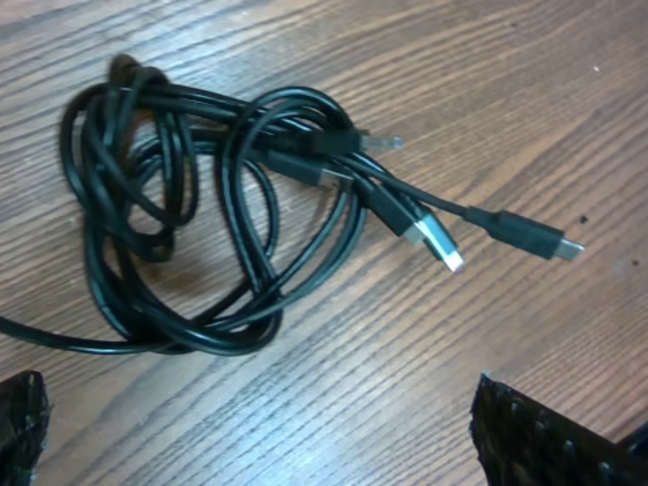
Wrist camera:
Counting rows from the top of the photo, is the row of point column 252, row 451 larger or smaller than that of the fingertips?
Larger.
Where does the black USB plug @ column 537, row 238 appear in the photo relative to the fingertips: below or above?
Above.
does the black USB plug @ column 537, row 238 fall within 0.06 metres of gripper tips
No.
